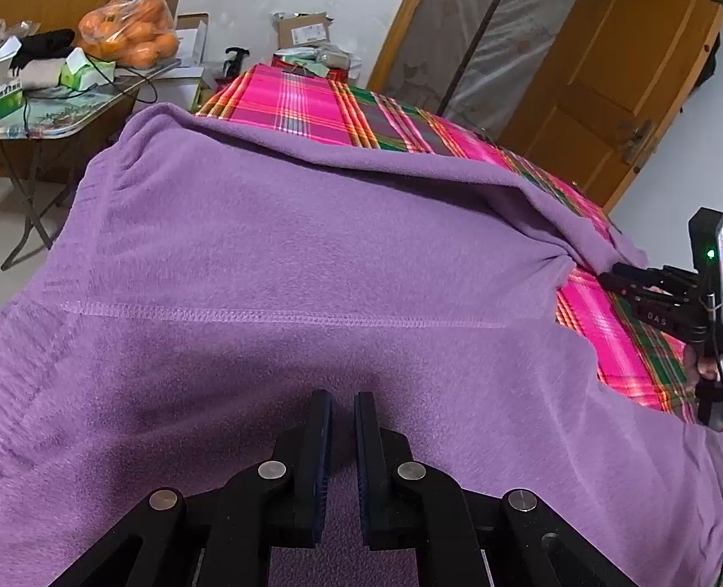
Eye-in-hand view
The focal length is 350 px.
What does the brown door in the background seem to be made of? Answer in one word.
Wood
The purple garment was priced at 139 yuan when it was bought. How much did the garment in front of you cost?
The garment cost 139 yuan.
Estimate how far from the lens the matt purple fleece sweater at 256,283 is. Measure in centimeters. A rough figure will do.
It's about 14cm away.
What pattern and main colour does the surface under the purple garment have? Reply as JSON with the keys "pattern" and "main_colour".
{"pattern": "plaid", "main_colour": "pink"}
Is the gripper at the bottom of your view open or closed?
It is nearly closed, with only a narrow gap between the jaws.
